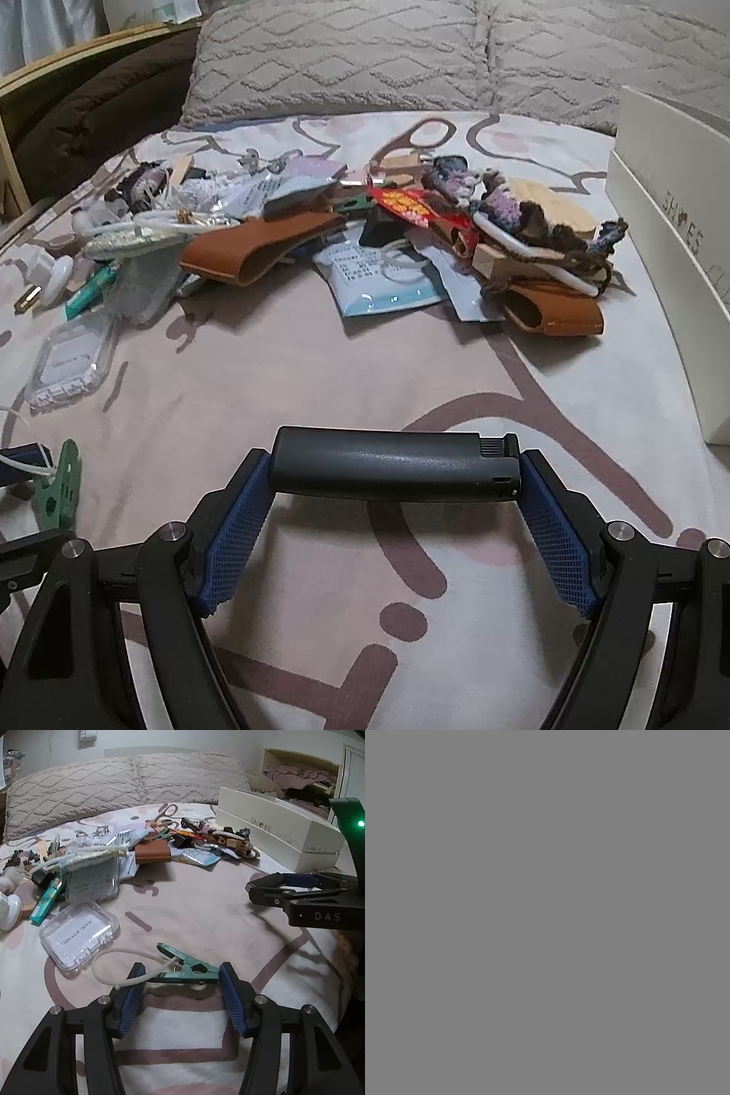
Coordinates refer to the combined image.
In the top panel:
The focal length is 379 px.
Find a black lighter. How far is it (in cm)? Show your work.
Pixel: (393, 464)
Edges: (394, 501), (396, 431)
Size in the image = sqrt((396 - 394)**2 + (501 - 431)**2) = 70 px
True size ~ 2.1 cm
Depth = focal length * true size / size in the image = 379 * 2.1 / 70 = 11.4 cm
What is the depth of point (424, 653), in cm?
8.5
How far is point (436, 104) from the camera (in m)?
0.565
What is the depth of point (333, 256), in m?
0.220
